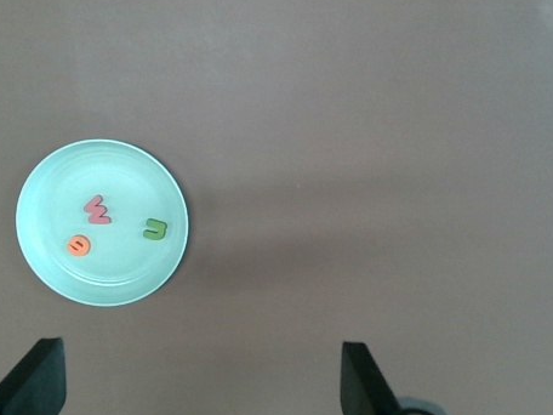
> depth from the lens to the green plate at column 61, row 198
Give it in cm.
53.7
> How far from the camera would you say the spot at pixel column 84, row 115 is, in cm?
52.5
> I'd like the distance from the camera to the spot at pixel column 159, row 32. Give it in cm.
51.3
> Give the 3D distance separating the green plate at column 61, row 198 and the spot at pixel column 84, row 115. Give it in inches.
4.0
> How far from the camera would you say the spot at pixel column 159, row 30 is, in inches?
20.2
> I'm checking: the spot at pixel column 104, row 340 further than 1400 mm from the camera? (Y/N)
N
